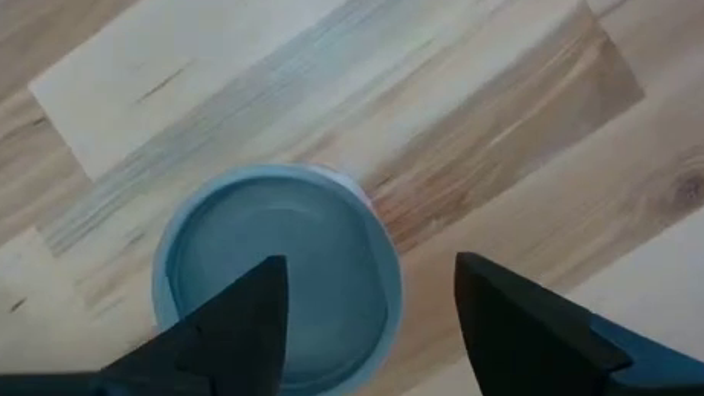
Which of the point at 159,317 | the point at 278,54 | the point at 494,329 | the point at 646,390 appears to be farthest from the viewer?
the point at 278,54

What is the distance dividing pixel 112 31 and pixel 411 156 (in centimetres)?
12.0

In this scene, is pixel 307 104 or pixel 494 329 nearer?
pixel 494 329

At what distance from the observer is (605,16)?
18.0 cm

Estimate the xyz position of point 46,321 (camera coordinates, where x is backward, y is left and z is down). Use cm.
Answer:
(-18.6, 11.9, 4.8)

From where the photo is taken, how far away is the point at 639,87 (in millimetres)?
182

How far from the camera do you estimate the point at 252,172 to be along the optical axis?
12.3 cm

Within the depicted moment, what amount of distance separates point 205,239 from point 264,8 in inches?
3.66

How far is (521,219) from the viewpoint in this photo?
0.186 metres

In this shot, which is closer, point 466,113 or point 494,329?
point 494,329

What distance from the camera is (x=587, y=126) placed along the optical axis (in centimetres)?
18.3

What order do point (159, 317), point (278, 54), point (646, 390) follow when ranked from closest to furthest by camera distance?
point (646, 390)
point (159, 317)
point (278, 54)

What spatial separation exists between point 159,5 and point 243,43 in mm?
34

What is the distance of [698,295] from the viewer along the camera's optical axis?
0.620ft

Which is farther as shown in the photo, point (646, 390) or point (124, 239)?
point (124, 239)

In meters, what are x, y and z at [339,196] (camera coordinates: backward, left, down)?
(-0.125, 0.003, 0.000)

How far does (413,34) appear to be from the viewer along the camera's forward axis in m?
0.179

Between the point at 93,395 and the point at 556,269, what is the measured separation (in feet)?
0.590

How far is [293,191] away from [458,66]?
0.089 meters

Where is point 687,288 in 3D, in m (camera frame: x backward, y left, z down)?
(-0.189, -0.124, 0.033)

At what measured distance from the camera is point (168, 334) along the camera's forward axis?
6.9 cm

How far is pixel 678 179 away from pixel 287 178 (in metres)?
0.148

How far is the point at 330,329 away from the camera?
0.425 ft
